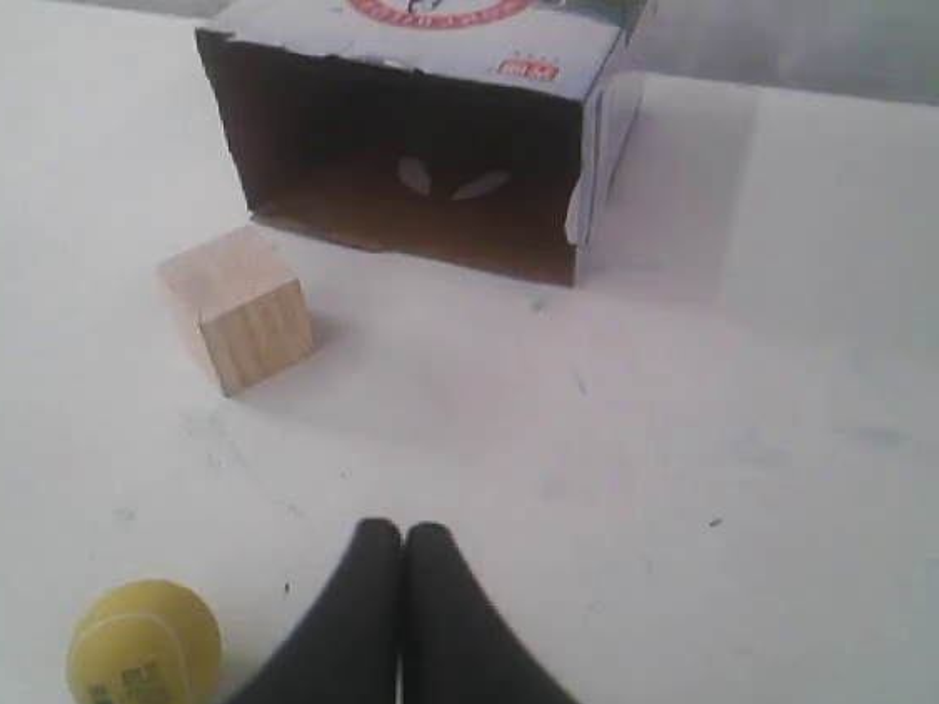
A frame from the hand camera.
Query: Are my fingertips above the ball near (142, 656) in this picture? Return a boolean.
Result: true
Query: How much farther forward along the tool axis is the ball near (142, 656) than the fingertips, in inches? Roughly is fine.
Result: approx. 6 in
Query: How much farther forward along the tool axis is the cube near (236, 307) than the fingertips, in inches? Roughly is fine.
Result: approx. 12 in
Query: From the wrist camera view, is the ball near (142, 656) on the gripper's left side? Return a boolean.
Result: true
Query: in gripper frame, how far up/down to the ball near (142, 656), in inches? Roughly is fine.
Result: down: 5 in
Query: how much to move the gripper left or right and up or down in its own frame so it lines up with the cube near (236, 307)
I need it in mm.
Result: left: 83 mm, then down: 49 mm
